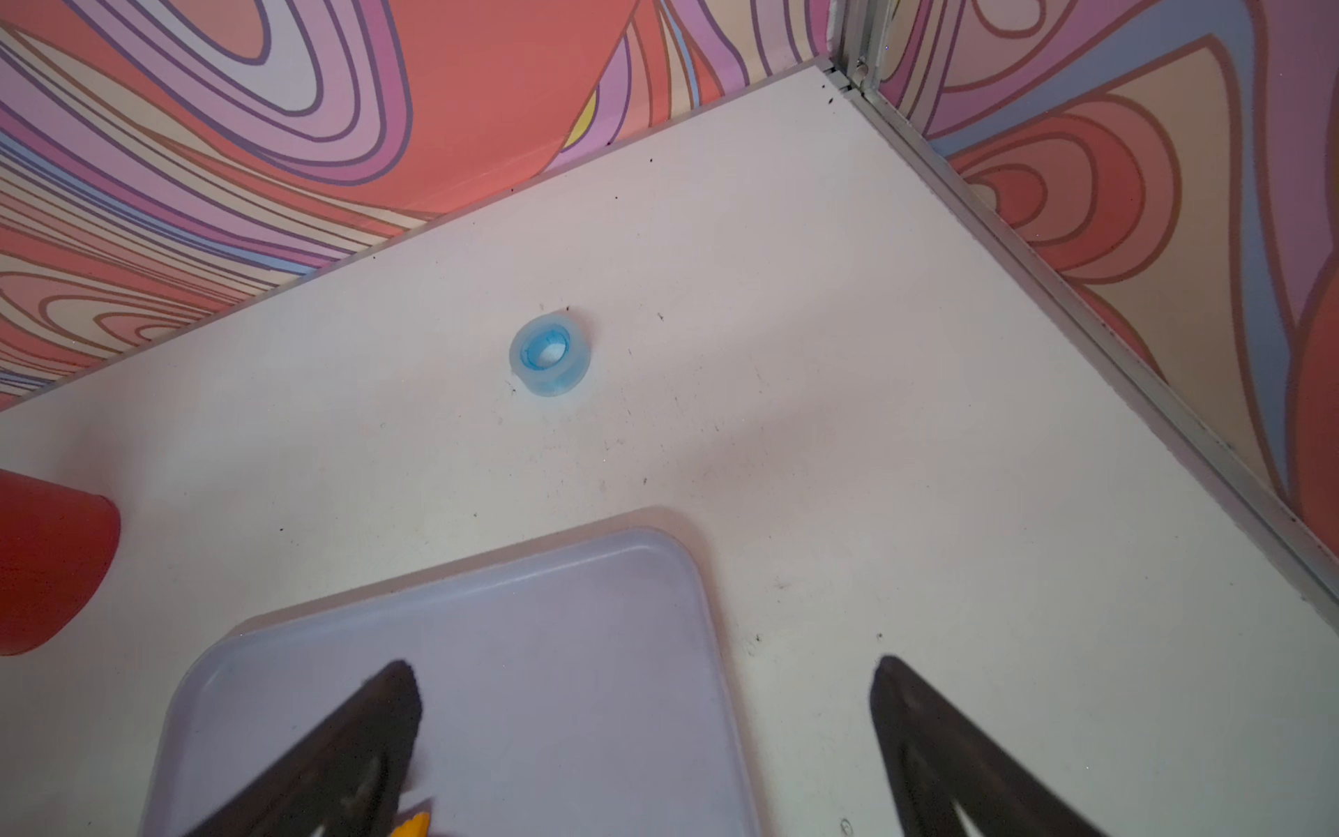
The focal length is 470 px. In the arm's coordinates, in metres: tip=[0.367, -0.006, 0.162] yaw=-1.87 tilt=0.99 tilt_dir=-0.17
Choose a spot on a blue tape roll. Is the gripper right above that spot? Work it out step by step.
Blue tape roll: pixel (551, 354)
Going straight down, the gripper lands at: (713, 696)
Error right in the picture ≈ -0.103 m
Error up in the picture ≈ 0.197 m
Picture right, in the arm's axes = (cos(yaw), sin(yaw)) = (cos(-1.87), sin(-1.87)) = (-0.295, -0.956)
Picture up, in the arm's axes = (-sin(yaw), cos(yaw)) = (0.956, -0.295)
Move = error right * picture right + error up * picture up = -0.103 * (-0.295, -0.956) + 0.197 * (0.956, -0.295) = (0.219, 0.040) m
Goal = tip + move = (0.367, -0.006) + (0.219, 0.040) = (0.586, 0.034) m
Distance to move = sqrt(0.219^2 + 0.040^2) = 0.223 m
Lined up (within 0.02 m)? 0.223 >= 0.02, so no
